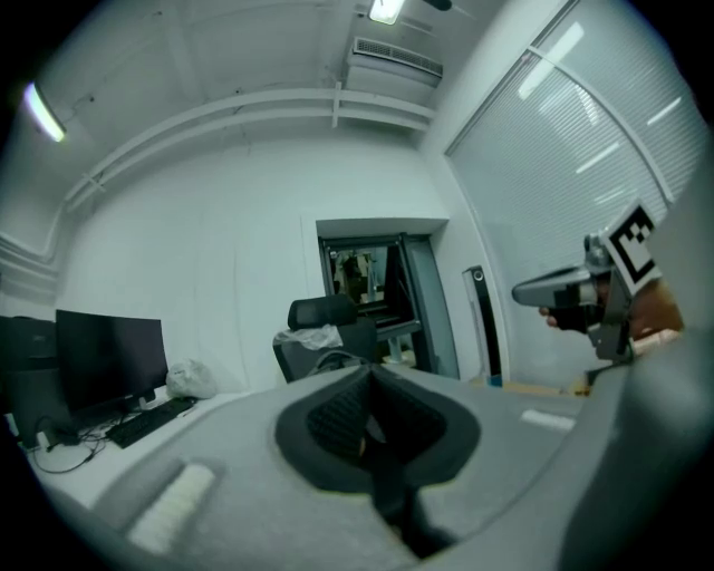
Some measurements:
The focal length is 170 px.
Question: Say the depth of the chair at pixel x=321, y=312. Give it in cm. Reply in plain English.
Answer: Looking through the camera, the chair at pixel x=321, y=312 is about 84.7 centimeters away.

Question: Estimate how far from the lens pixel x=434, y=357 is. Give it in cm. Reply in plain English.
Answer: From the viewpoint of this photo, pixel x=434, y=357 is 131.5 centimeters away.

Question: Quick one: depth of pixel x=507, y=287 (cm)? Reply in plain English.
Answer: From the look of it, pixel x=507, y=287 is 101.1 centimeters from the camera.

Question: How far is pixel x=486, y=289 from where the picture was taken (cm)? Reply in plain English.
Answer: The scene depth at pixel x=486, y=289 is 73.3 centimeters.

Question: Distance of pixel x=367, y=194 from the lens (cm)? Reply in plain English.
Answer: In this image, the depth of pixel x=367, y=194 is roughly 124.4 centimeters.

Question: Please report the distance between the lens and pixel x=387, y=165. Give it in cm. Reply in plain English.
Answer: The distance from the camera to pixel x=387, y=165 comes out to 138.4 centimeters.

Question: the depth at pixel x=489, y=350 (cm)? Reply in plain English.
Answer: The scene depth at pixel x=489, y=350 is 70.2 centimeters.

